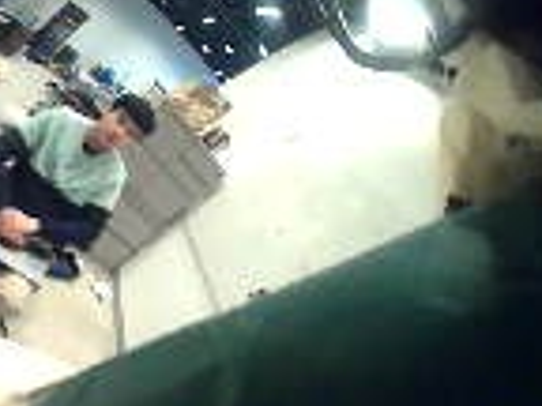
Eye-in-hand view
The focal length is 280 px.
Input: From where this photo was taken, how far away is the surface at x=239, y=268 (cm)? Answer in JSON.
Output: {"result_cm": 180.2}
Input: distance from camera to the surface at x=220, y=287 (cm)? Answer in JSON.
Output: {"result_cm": 174.3}
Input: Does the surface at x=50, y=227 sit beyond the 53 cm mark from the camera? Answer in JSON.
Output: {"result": true}
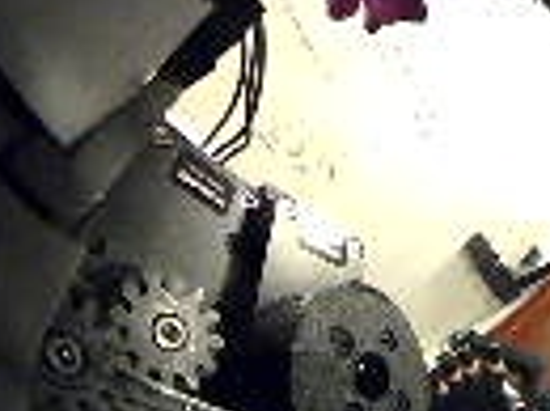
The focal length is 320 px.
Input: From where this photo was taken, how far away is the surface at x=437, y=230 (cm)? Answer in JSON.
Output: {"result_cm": 126.8}
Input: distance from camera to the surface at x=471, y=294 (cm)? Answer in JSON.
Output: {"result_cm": 137.8}
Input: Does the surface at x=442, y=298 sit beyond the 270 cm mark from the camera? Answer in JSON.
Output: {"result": false}
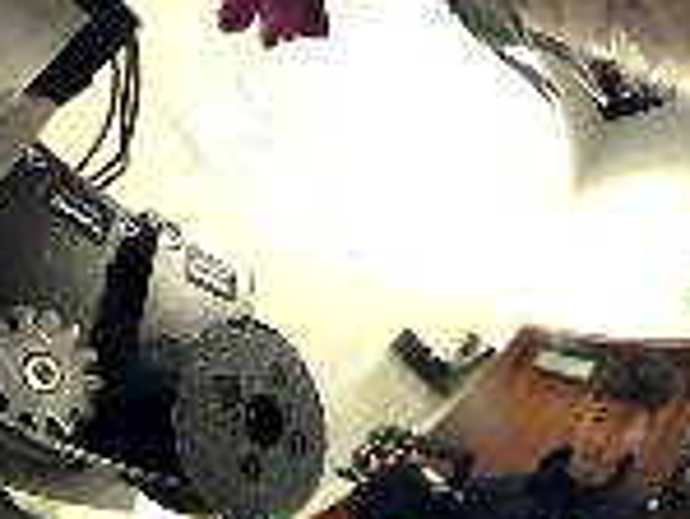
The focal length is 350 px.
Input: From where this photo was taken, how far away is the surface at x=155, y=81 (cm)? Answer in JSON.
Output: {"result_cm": 99.8}
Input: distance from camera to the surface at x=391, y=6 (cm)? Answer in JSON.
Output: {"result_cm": 132.4}
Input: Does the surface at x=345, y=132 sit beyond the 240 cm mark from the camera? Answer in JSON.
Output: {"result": false}
